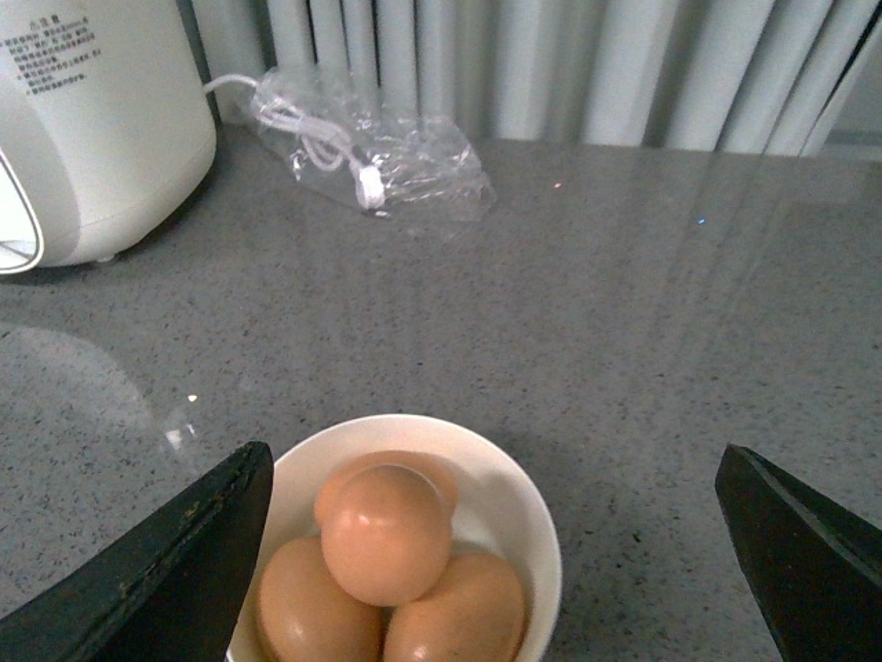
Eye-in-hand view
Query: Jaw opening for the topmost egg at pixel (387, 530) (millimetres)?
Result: 41
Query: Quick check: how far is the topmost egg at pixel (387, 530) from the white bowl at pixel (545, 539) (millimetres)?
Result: 64
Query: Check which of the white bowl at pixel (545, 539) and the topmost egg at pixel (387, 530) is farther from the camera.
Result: white bowl
